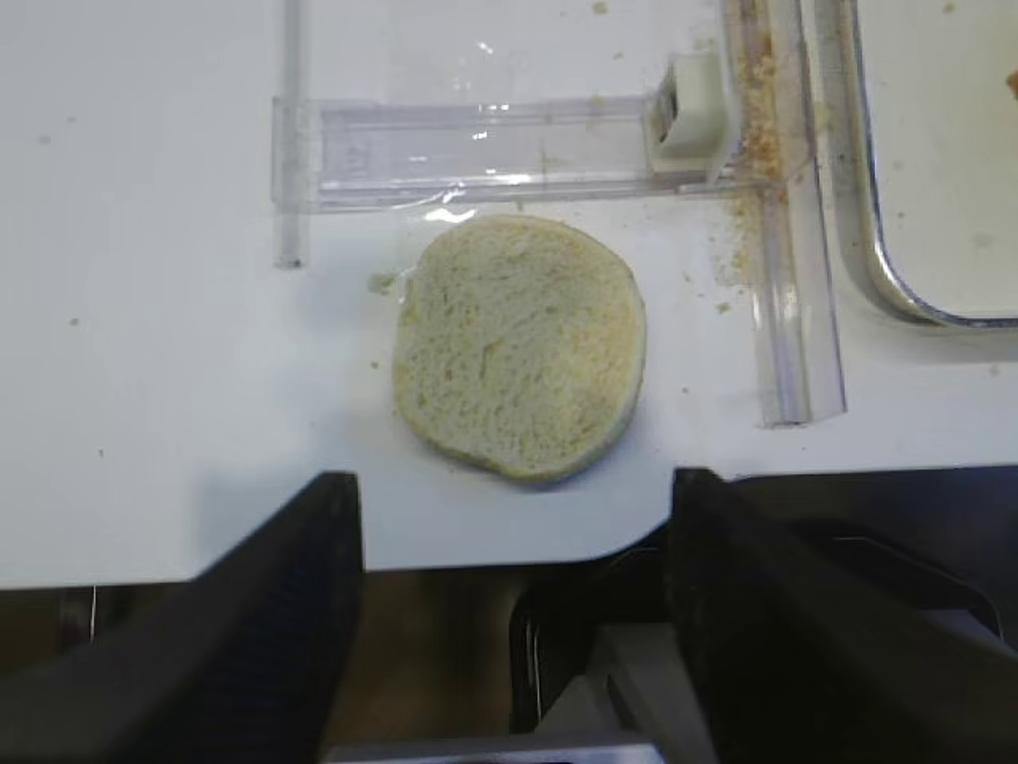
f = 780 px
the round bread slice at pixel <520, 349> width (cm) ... 8
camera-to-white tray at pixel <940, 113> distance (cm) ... 28
